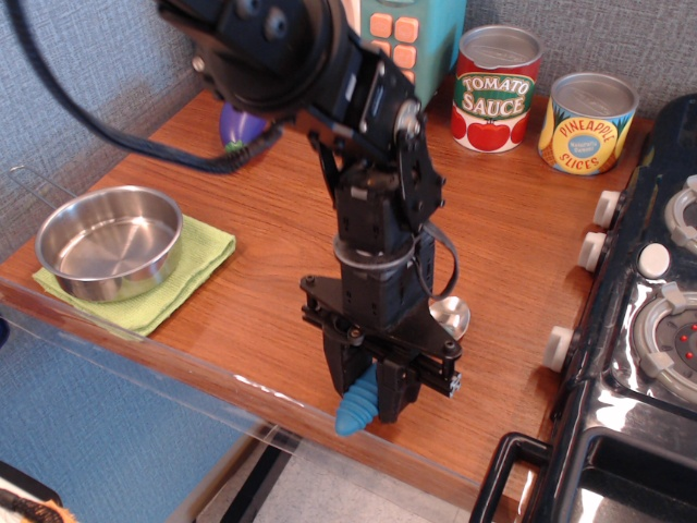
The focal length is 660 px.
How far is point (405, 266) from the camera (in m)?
0.32
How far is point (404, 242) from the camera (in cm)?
31.6
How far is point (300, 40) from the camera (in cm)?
19.6
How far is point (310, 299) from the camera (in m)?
0.38
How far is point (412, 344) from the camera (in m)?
0.33
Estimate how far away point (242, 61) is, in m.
0.20
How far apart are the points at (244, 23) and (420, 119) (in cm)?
11.3
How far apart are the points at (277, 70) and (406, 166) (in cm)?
9.1
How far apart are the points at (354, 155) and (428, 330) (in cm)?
9.4
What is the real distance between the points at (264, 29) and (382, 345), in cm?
20.2
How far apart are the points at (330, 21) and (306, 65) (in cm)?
1.5
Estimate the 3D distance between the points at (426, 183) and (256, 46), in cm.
13.0
